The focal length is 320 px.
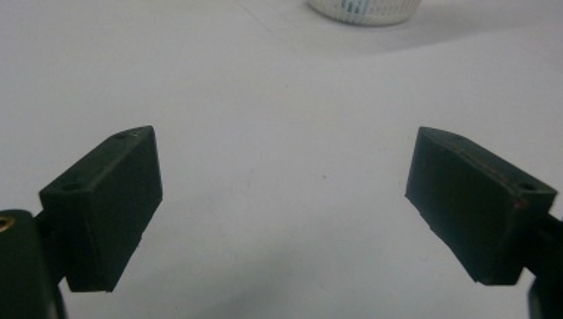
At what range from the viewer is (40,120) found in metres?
0.174

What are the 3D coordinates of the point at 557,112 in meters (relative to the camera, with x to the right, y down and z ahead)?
(0.214, -0.036, 0.256)

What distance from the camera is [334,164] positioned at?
0.597 ft

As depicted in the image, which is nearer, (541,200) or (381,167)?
(541,200)

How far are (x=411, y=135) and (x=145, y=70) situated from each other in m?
0.187

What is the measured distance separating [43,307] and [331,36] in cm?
30.2

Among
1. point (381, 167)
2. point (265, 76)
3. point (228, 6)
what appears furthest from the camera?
point (228, 6)

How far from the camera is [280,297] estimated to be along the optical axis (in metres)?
0.125

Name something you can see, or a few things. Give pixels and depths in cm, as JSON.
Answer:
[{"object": "basket", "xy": [365, 5], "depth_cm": 30.7}]

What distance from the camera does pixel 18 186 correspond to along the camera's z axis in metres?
0.142

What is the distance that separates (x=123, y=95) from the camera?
0.200 metres

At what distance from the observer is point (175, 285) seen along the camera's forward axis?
121 mm

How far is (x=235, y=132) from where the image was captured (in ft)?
0.621

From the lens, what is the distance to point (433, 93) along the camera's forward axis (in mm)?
252

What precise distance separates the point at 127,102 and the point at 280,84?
10.3cm

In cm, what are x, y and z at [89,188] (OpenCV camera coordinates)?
(-4.0, 0.6, 6.4)

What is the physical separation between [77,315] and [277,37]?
0.251 meters

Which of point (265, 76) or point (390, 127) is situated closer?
point (390, 127)
